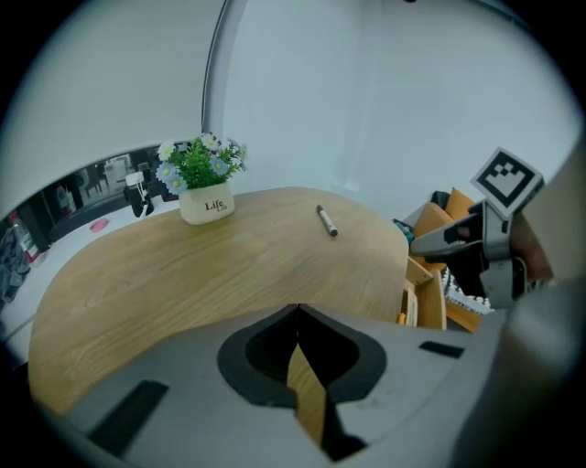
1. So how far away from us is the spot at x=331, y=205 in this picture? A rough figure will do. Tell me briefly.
Depth: 474 millimeters.
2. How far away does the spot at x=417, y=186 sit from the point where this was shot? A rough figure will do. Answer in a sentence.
The spot at x=417, y=186 sits about 809 millimeters away.
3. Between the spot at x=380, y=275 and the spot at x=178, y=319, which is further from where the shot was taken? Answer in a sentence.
The spot at x=380, y=275 sits farther back.
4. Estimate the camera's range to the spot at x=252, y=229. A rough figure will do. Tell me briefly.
Around 276 millimeters.
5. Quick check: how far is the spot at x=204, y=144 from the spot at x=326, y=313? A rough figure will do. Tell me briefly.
Looks like 305 millimeters.
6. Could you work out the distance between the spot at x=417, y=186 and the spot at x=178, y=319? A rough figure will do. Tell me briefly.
1364 millimeters
